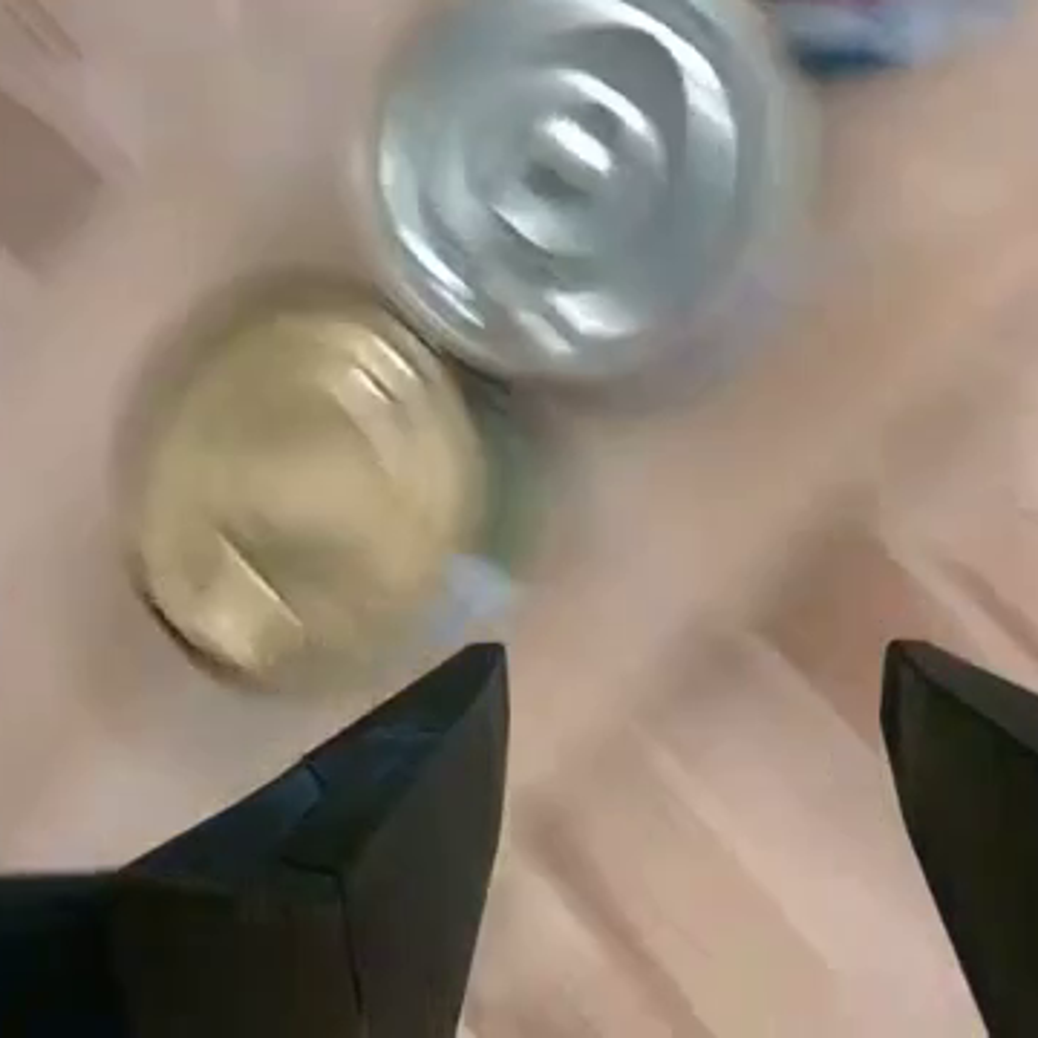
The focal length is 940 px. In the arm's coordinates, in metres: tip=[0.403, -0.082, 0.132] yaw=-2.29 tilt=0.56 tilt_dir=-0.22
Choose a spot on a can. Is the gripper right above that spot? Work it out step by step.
Can: at (592, 119)
Where the gripper would land: (814, 663)
Offset right in the image ~ -0.029 m
Offset up in the image ~ 0.100 m
Image right, in the arm's axes = (cos(yaw), sin(yaw)) = (cos(-2.29), sin(-2.29)) = (-0.659, -0.752)
Image up, in the arm's axes = (-sin(yaw), cos(yaw)) = (0.752, -0.659)
Move = offset right * image right + offset up * image up = -0.029 * (-0.659, -0.752) + 0.100 * (0.752, -0.659) = (0.094, -0.044) m
Goal = tip + move = (0.403, -0.082) + (0.094, -0.044) = (0.497, -0.126) m
Distance to move = sqrt(0.094**2 + (-0.044)**2) = 0.104 m
Lined up (within 0.02 m)? 0.104 >= 0.02, so no
